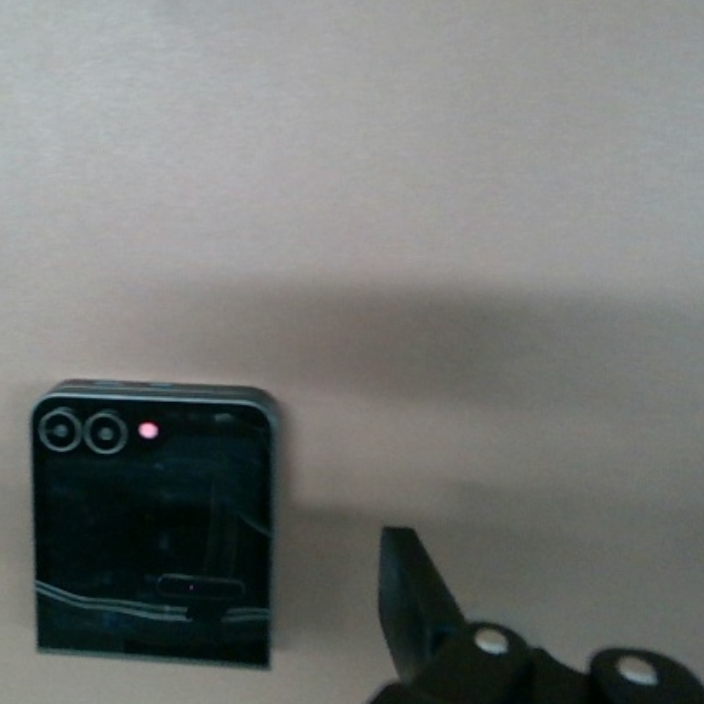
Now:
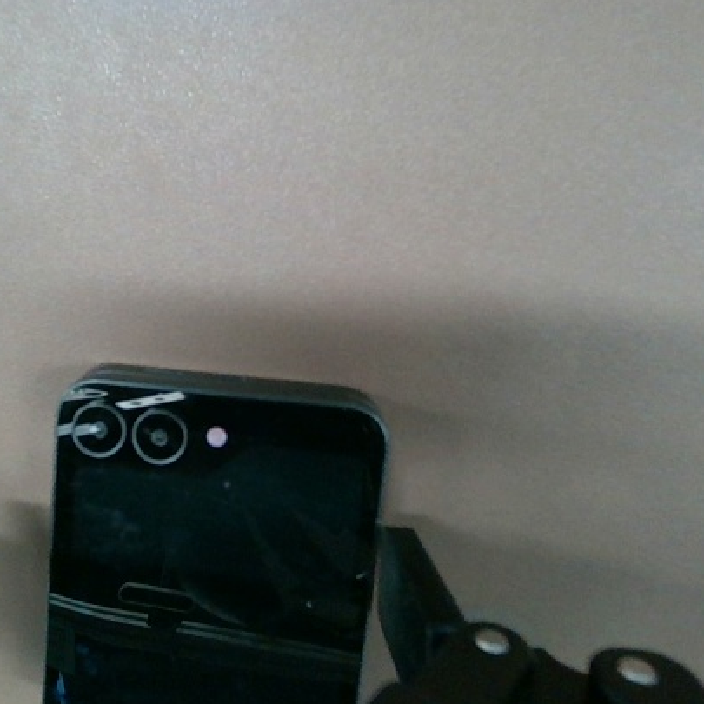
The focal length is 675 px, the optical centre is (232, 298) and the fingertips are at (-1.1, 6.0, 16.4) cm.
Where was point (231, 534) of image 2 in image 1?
[167, 504]
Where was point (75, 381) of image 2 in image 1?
[42, 393]
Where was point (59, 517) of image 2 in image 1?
[37, 496]
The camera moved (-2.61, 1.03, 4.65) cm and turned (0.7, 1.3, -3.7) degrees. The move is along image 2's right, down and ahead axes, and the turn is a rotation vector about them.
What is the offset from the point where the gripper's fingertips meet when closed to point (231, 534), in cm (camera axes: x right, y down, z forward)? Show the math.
Same point in image 1: (167, 504)
Lens distortion: small
With the camera's turn undone = (167, 504) rotated by (-0.7, -1.3, 3.7) degrees = (138, 508)
Shift in x = 138 − 231 = -93 px
Pixels from centre = 138 − 232 = -94 px
Depth = (focal length × move right − pixels from centre × move ahead) / shift = (675 × (-2.61) − (-94) × 4.65) / (-93) = (-1761.75 − (-437.1)) / (-93) = -1324.65 / (-93) = 14.2 cm
Right of the camera = (x − centre x) × depth / focal length = (231 − 232) × 14.2 / 675 = 0.0 cm
Down from the camera = (y − centre y) × depth / focal length = (534 − 298) × 14.2 / 675 = 5.0 cm
From the fingertips = (right, down, depth) − fingertips = (0.0, 5.0, 14.2) − (-1.1, 6.0, 16.4) = (1.1, -1.0, -2.2) cm
Between the fingers? maybe
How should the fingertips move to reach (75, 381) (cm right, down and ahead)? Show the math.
Same point in image 1: (42, 393)
Lens distortion: small
With the camera's turn undone = (42, 393) rotated by (-0.7, -1.3, 3.7) degrees = (19, 389)
Shift in x = 19 − 75 = -56 px
Pixels from centre = 19 − 232 = -213 px
Depth = (focal length × move right − pixels from centre × move ahead) / shift = (675 × (-2.61) − (-213) × 4.65) / (-56) = (-1761.75 − (-990.45)) / (-56) = -771.3 / (-56) = 13.8 cm
Right of the camera = (x − centre x) × depth / focal length = (75 − 232) × 13.8 / 675 = -3.2 cm
Down from the camera = (y − centre y) × depth / focal length = (381 − 298) × 13.8 / 675 = 1.7 cm
From the fingertips = (right, down, depth) − fingertips = (-3.2, 1.7, 13.8) − (-1.1, 6.0, 16.4) = (-2.1, -4.3, -2.6) cm
Between the fingers? no
